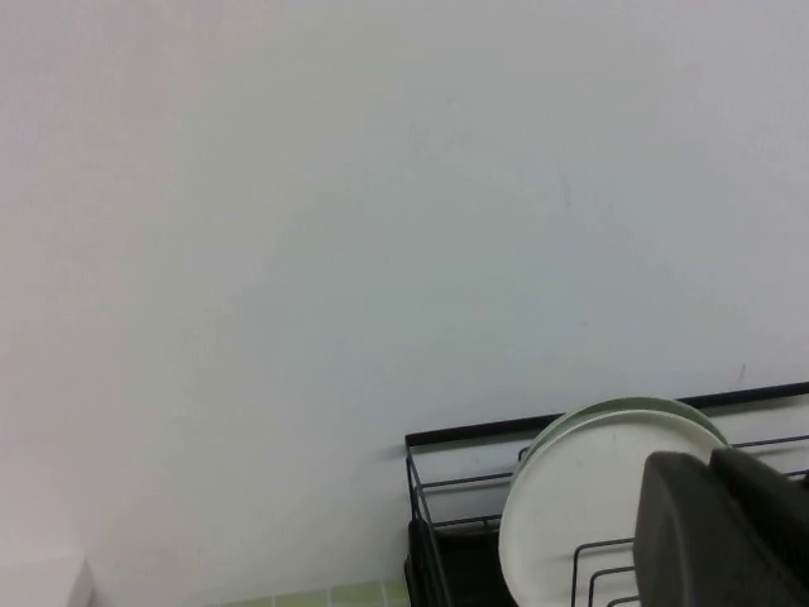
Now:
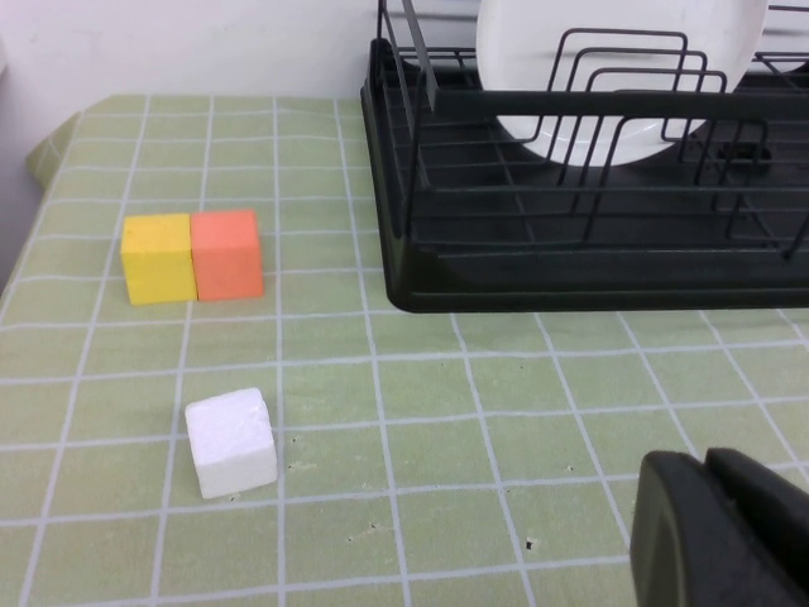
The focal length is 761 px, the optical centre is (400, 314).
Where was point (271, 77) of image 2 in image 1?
[323, 566]
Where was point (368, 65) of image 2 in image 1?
[408, 543]
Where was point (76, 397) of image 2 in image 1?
out of view
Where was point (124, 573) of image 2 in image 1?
out of view
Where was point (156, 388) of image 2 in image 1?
out of view
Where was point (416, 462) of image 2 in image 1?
out of view
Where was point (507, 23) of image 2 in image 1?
[525, 538]
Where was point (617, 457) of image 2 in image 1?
out of view
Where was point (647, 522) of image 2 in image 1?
on the gripper
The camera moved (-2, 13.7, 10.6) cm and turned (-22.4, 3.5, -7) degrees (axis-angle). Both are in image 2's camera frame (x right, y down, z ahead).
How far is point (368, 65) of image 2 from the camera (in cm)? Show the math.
Match in image 1: (408, 543)
Lens distortion: small
Without the rotation = (408, 543) rotated by (22.4, -3.5, 7) degrees = (353, 236)
Shift in y = 236 - 65 = 171 px
Pixels from centre = 236 - 314 = -78 px
Depth = (focal length · move down - pixels from centre · move ahead) / shift = (761 · 13.7 - (-78) · 10.6) / 171 = (10425.7 - (-826.8)) / 171 = 11252.5 / 171 = 65.8 cm
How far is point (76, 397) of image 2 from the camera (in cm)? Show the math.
Match in image 1: out of view, so can't triangulate
Estimated depth ≈ 39.1 cm
